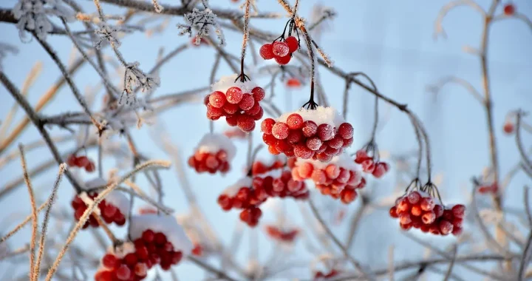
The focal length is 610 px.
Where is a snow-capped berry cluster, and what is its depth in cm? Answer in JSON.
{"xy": [308, 134], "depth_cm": 33.5}
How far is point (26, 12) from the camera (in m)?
0.394
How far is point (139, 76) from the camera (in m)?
0.357
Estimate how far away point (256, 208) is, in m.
0.480
